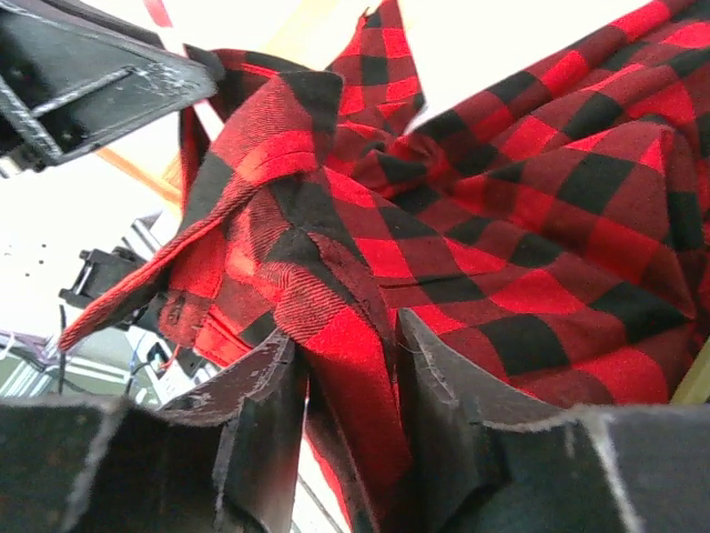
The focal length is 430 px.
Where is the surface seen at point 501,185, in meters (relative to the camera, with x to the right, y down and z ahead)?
(0.118, -0.066, 0.356)

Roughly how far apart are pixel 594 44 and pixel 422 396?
432 millimetres

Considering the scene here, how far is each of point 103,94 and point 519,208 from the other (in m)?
0.29

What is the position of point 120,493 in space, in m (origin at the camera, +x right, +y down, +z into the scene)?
(-0.018, 0.017, 0.032)

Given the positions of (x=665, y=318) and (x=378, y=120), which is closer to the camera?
(x=665, y=318)

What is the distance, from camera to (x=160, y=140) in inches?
27.78

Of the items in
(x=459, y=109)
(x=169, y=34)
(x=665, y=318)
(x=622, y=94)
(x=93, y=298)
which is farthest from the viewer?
(x=93, y=298)

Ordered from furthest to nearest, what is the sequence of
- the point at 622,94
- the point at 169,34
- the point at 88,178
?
the point at 88,178 > the point at 622,94 > the point at 169,34

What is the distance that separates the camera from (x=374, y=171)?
0.41m

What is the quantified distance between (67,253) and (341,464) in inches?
19.06

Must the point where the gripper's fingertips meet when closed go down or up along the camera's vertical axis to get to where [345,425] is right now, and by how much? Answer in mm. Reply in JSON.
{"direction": "down", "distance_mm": 23}

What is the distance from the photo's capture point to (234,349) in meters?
0.16

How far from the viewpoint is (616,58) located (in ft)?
1.28

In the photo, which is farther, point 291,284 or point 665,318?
point 665,318

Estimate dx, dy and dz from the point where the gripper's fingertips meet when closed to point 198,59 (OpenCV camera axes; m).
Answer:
(-0.076, -0.117, 0.058)

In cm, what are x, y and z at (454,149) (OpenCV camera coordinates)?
(9.0, -11.1, 40.9)

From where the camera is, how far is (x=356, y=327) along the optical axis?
0.11 meters

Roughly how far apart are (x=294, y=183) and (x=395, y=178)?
274 mm

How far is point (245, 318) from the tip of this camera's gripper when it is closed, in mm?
38

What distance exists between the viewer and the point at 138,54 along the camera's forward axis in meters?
0.19

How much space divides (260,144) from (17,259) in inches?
17.30

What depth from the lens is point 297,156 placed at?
15.4cm

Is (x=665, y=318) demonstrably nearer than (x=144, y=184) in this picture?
Yes

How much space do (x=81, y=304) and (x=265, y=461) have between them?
1.620 feet

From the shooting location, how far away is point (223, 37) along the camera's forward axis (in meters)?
0.78

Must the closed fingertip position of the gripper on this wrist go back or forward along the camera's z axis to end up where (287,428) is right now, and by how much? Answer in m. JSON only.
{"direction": "back", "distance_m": 0.060}

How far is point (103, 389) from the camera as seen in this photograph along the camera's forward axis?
845mm
